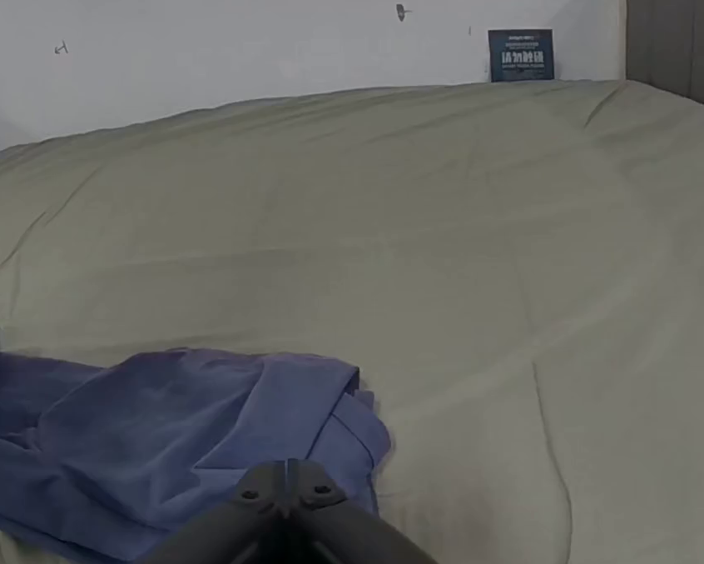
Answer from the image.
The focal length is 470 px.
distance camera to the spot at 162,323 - 38.9 cm
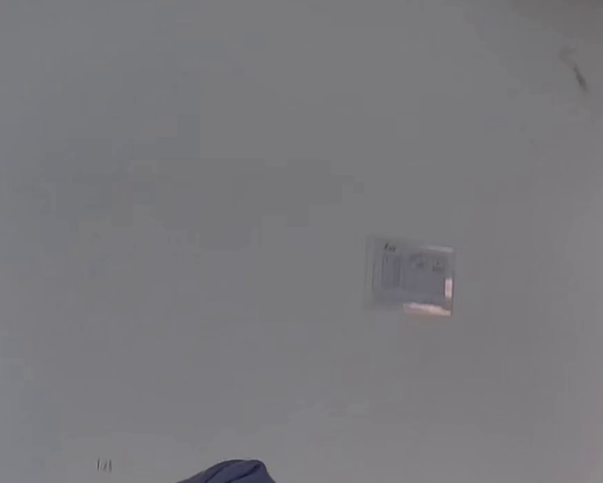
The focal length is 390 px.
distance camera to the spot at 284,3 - 105.0 cm
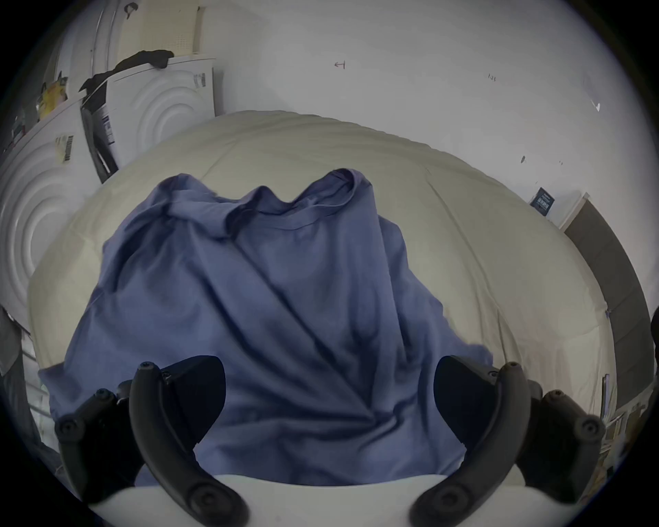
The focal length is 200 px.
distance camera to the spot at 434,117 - 61.2 cm
